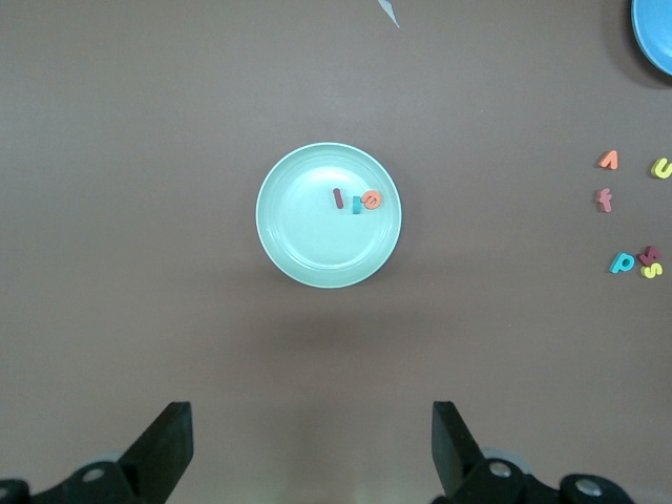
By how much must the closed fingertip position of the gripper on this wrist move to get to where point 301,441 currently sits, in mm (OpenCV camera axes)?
(-49, 231, 479)

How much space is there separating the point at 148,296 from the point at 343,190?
1.075 feet

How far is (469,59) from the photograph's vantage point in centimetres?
53.4

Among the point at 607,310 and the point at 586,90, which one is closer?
the point at 586,90

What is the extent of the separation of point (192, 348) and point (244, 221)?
212mm

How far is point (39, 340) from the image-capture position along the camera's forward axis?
615mm

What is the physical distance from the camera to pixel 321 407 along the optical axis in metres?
0.631

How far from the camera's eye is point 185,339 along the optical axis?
2.009 feet

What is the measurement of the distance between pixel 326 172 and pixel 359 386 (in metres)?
0.325

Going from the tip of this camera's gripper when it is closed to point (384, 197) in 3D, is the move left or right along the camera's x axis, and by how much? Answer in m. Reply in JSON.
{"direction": "right", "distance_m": 0.073}

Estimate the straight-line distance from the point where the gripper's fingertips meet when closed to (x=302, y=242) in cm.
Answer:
42.2

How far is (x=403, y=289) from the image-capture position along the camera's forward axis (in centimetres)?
59.4

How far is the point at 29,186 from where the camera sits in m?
0.570

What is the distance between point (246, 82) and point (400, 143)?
22.3 centimetres

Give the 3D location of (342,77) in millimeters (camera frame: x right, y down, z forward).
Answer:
(5, -239, 540)

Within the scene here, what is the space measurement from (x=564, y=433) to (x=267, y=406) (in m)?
0.469

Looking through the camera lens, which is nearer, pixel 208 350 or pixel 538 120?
pixel 538 120

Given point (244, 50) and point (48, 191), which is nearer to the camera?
point (244, 50)

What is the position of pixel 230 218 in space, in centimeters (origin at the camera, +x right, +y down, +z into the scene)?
(-15.4, -5.4, 57.7)

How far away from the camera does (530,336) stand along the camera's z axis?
0.606 metres

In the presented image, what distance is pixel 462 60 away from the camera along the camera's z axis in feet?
1.753

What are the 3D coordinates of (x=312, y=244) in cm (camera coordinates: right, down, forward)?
(-3.8, -1.8, 57.6)

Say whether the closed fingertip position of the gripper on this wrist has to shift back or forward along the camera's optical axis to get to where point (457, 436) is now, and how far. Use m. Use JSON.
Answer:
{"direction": "back", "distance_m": 0.043}

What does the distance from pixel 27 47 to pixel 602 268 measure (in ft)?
2.783

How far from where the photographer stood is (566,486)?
0.096 m
